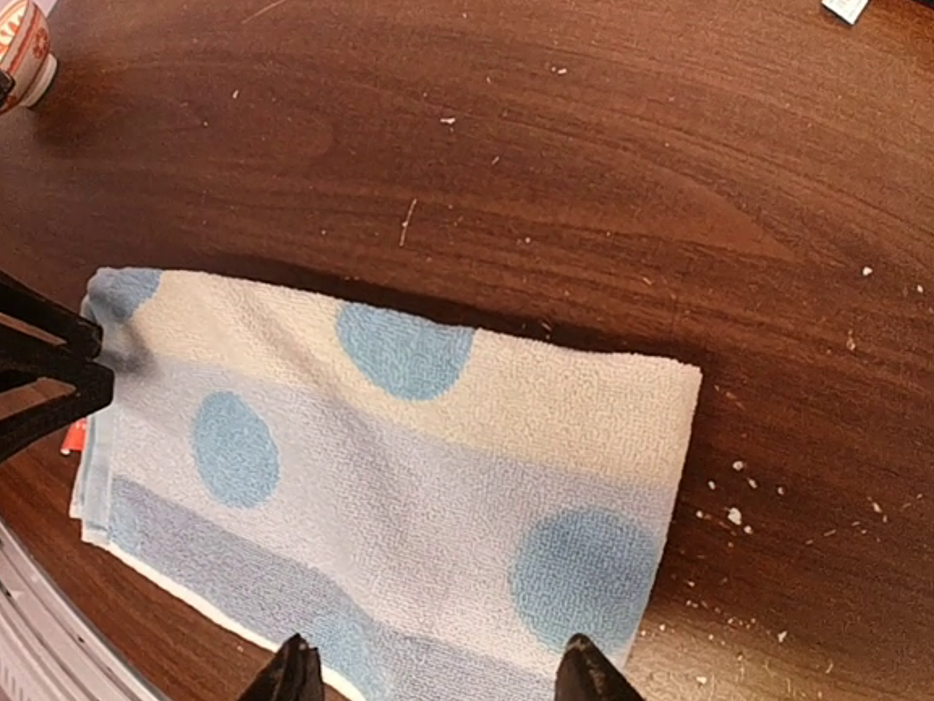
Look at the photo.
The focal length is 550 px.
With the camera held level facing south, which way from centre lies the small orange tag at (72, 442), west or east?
East
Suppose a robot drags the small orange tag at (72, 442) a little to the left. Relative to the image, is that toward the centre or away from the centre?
Away from the centre
